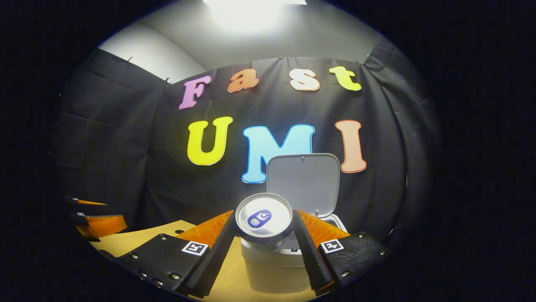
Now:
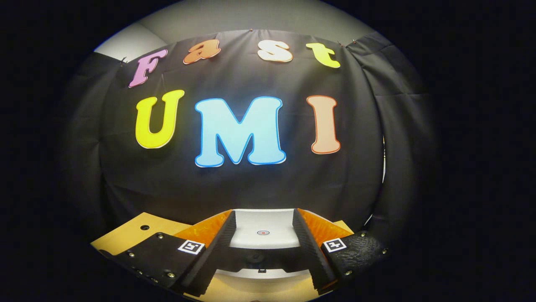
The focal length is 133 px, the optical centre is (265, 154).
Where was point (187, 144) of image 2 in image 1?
[235, 163]
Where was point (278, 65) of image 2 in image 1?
[309, 93]
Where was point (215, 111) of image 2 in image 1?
[260, 137]
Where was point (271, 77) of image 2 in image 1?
[304, 106]
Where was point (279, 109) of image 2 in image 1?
[313, 135]
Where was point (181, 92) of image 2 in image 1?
[230, 119]
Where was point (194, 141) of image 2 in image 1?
[241, 161]
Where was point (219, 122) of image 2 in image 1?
[263, 146]
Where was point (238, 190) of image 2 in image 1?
hidden
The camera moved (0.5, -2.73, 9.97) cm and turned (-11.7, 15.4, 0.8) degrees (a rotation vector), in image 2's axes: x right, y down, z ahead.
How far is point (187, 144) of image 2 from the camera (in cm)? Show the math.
Same point in image 1: (235, 163)
Lens distortion: too large to triangulate
Estimated depth: about 46.0 cm
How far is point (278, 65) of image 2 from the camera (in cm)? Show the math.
Same point in image 1: (309, 93)
Lens distortion: too large to triangulate
Estimated depth: about 48.1 cm
